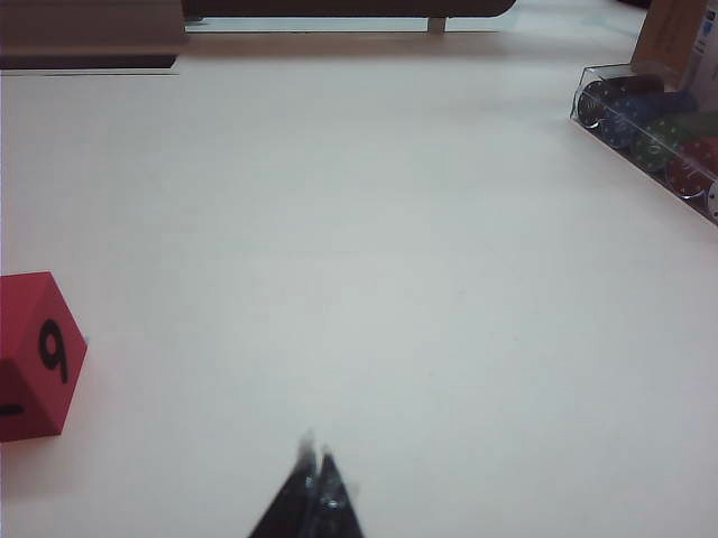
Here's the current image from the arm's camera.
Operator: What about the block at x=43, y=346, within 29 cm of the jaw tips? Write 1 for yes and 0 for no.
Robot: 1
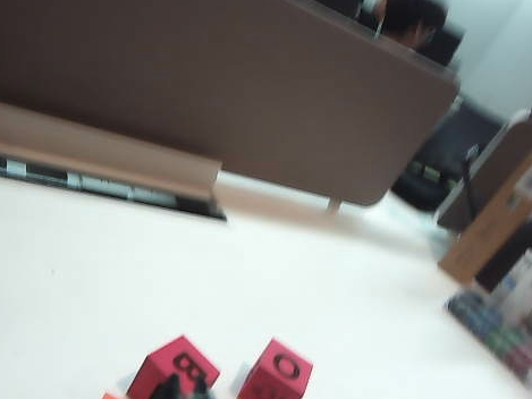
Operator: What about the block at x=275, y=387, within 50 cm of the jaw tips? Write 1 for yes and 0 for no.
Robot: 1
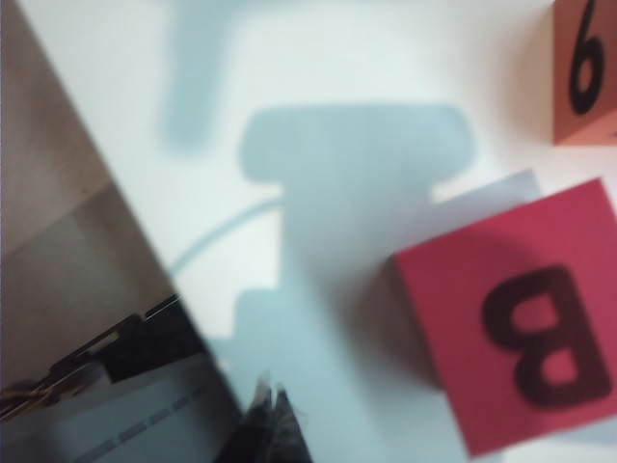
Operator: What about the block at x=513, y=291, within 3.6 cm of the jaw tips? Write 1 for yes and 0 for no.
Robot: 0
